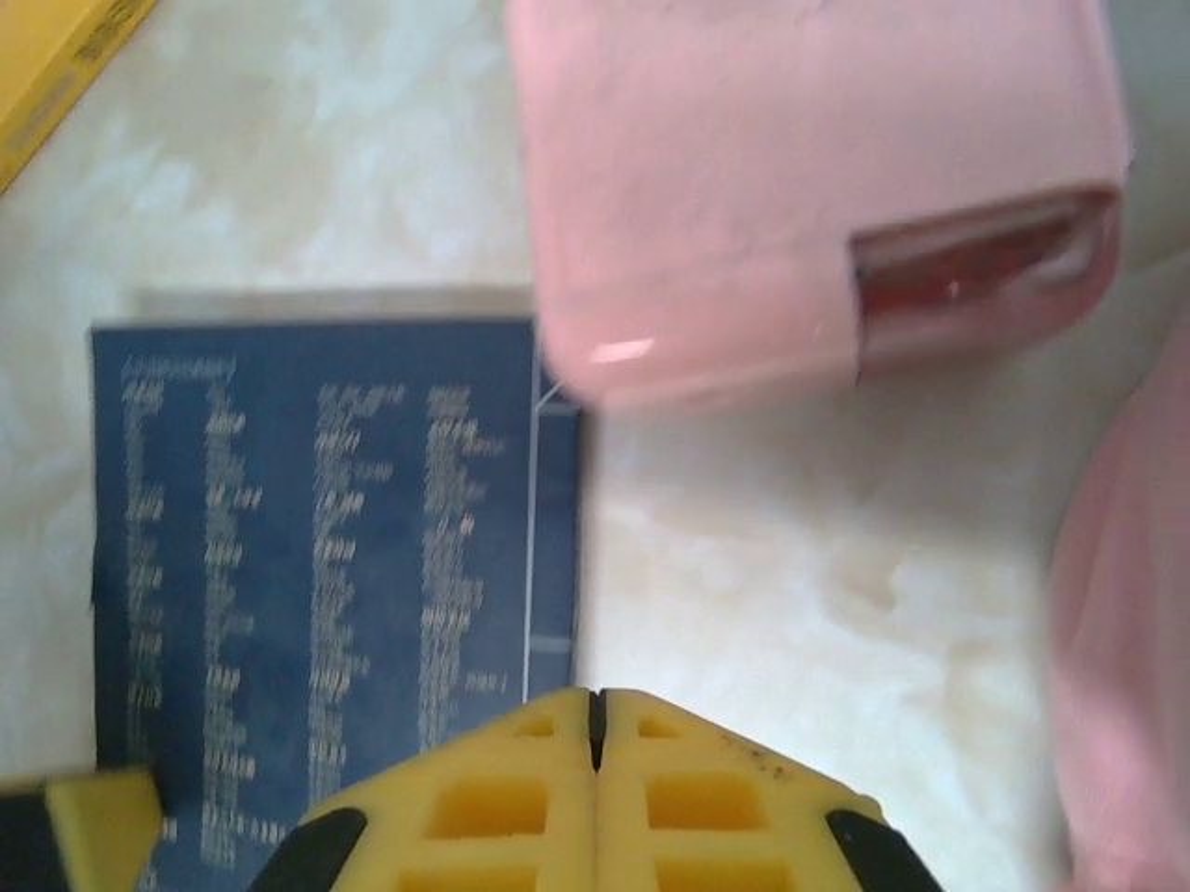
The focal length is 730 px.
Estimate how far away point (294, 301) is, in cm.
18.3
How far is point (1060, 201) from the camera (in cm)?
8.6
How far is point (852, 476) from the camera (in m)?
0.143
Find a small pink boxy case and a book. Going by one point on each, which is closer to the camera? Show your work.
Small pink boxy case: pixel (787, 194), depth: about 9.4 cm
Book: pixel (337, 502), depth: about 16.5 cm
Comparison: 9.4 < 16.5
Closer to the camera: small pink boxy case
